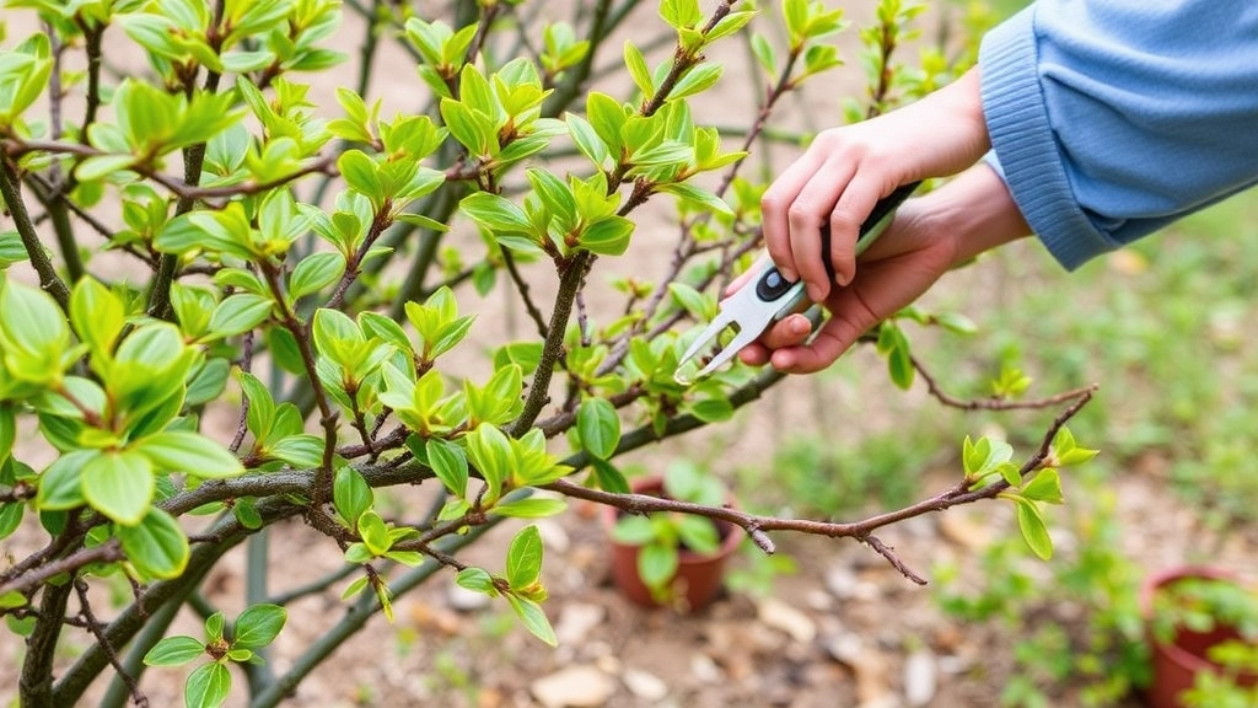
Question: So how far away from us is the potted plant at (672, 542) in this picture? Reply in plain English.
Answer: The picture puts the potted plant at (672, 542) at a depth of 195 cm.

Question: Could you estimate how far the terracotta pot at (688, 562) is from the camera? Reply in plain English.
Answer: The z-distance from the camera to the terracotta pot at (688, 562) is 195 cm.

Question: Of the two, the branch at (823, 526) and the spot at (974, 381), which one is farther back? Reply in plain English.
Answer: Of the branch at (823, 526) and the spot at (974, 381), the one with the larger depth is the spot at (974, 381).

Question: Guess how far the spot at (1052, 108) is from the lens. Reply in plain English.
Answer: The spot at (1052, 108) is at a depth of 115 cm.

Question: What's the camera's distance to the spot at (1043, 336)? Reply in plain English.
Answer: The distance from the camera to the spot at (1043, 336) is 265 cm.

